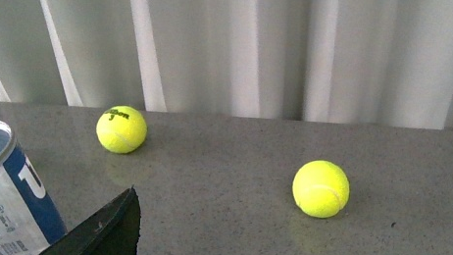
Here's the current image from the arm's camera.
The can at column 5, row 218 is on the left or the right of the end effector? Left
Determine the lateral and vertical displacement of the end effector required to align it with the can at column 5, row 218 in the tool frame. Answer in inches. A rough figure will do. 7 inches to the left and 5 inches down
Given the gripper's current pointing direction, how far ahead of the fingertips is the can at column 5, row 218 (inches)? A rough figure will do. About 5 inches
